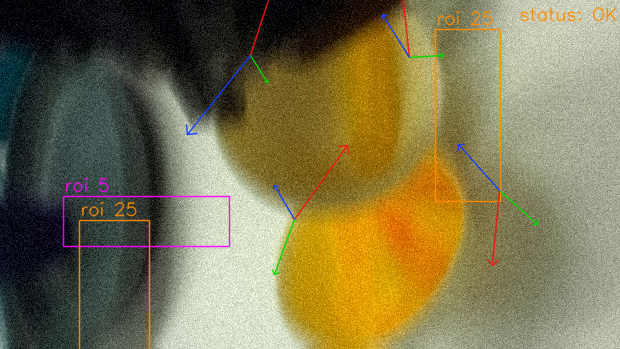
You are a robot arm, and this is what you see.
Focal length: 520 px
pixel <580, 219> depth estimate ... 17.3 centimeters
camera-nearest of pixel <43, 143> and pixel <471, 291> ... Pixel <471, 291>
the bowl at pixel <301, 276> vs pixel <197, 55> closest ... Pixel <197, 55>
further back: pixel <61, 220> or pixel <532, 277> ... Pixel <61, 220>
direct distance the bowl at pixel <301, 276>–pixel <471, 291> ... 7.1 centimeters
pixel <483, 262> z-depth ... 19.8 centimeters
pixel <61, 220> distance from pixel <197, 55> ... 40.5 centimeters
